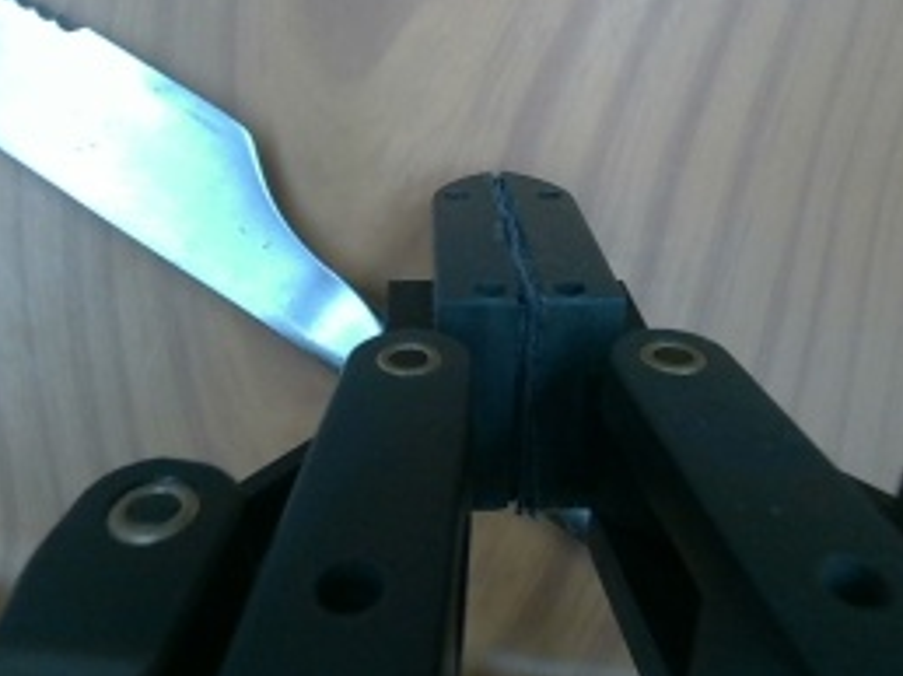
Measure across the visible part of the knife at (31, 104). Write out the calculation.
Physical size ≈ 2.0 cm
Edge pixels: (2, 150), (81, 30)
Size in pixels = √((81 - 2)² + (150 - 30)²) = 144 px
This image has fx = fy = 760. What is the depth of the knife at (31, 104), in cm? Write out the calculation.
Distance from the camera = focal length × physical size / size in pixels = 760 × 2.0 / 144 = 10.6 cm
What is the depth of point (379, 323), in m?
0.108
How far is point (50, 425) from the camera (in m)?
0.109
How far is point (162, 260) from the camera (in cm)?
10.8
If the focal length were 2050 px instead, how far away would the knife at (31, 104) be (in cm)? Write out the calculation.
Distance from the camera = focal length × physical size / size in pixels = 2050 × 2.0 / 144 = 28.5 cm
